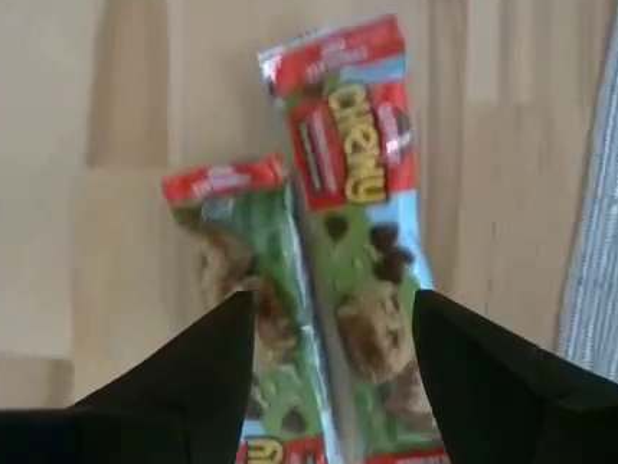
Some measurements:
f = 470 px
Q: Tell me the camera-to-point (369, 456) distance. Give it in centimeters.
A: About 13.9 centimeters
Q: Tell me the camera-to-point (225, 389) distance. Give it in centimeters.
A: About 7.6 centimeters
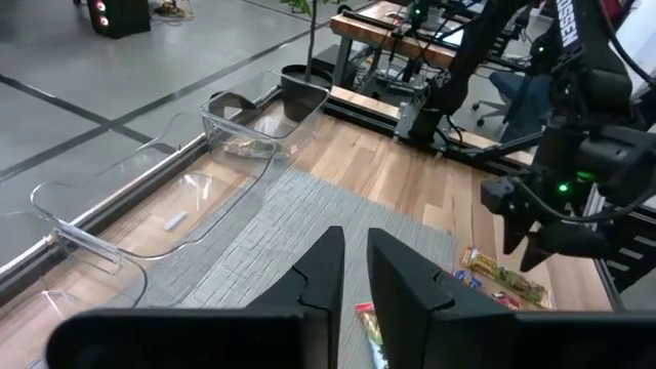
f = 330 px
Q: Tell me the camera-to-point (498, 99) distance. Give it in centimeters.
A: About 341.8 centimeters
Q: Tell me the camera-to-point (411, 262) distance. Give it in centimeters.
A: About 7.9 centimeters
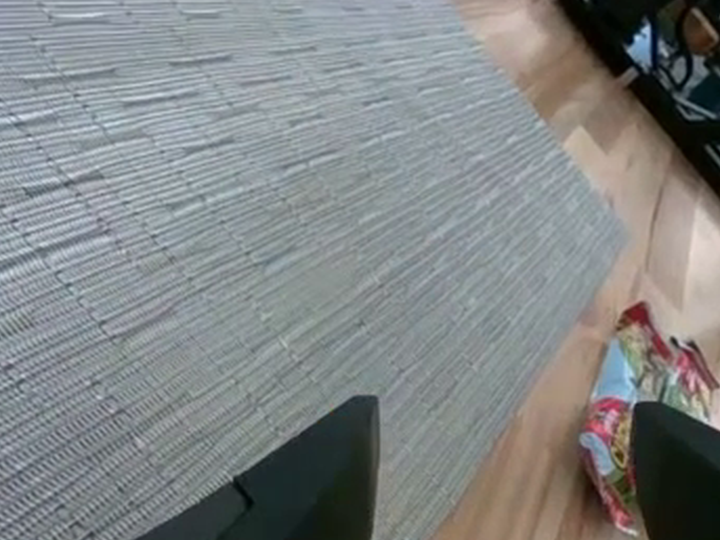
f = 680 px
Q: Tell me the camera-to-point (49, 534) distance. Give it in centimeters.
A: About 14.4 centimeters
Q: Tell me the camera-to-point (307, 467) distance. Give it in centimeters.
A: About 7.9 centimeters
